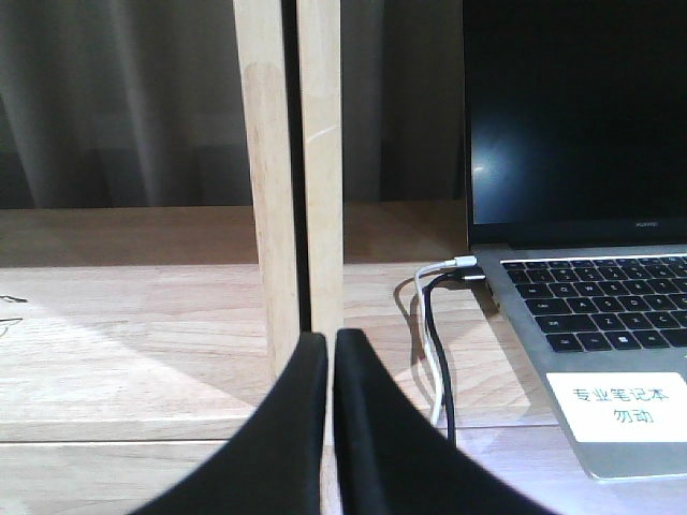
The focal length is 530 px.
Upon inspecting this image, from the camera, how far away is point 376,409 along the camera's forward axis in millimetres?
83

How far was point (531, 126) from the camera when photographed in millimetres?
456

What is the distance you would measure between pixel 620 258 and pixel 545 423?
0.19 meters

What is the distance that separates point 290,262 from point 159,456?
0.537ft

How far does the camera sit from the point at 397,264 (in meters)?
0.47

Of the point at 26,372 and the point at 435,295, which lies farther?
the point at 435,295

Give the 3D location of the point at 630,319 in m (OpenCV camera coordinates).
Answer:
(0.207, 0.057, 0.371)

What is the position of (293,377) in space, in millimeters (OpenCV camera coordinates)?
(-7, 25, 94)

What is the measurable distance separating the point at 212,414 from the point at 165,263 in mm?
190

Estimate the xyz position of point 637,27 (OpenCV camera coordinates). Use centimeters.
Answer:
(25.6, -17.6, 44.7)

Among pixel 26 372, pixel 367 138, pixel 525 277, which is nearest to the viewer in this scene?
pixel 26 372

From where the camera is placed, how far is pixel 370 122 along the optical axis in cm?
62.2

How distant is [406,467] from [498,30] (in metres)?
0.45

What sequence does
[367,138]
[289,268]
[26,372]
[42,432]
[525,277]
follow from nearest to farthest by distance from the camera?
[289,268] → [42,432] → [26,372] → [525,277] → [367,138]

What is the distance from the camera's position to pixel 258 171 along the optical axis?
24.0 cm

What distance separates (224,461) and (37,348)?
361mm

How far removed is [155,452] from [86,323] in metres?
0.12

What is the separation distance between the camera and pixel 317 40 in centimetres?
21.9

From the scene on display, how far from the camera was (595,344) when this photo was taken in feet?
1.14

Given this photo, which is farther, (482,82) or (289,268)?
(482,82)

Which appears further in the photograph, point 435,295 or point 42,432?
point 435,295

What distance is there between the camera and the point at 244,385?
336 millimetres

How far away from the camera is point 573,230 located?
462mm
